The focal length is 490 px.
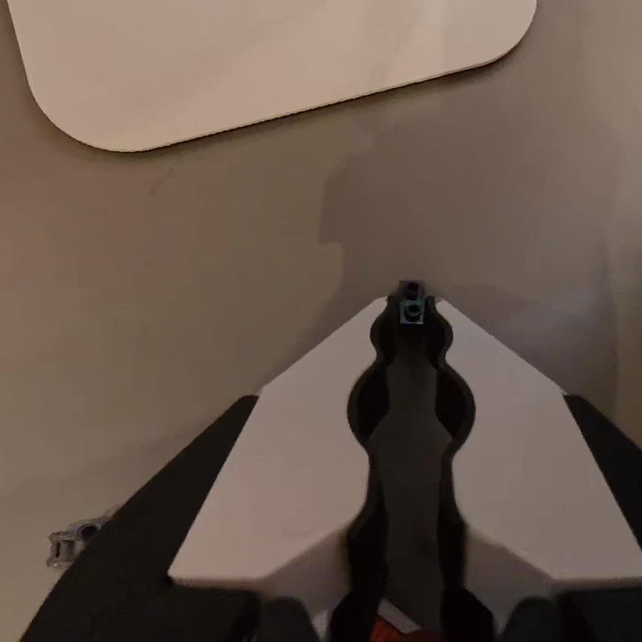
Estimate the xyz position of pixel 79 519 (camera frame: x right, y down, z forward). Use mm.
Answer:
(-66, 58, 154)

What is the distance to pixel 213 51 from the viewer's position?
0.174 m

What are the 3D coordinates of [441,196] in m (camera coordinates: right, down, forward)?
(0.042, -0.041, 0.159)

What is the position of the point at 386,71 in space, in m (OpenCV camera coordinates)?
(0.024, -0.082, 0.166)

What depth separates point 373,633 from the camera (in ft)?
0.445

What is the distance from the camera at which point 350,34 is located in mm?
170

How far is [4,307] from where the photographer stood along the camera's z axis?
16.9cm

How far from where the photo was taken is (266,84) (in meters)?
0.170

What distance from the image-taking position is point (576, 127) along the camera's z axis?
0.519 feet

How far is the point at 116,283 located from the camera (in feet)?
0.546

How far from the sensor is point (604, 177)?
154 millimetres

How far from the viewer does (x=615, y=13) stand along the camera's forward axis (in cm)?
16.4
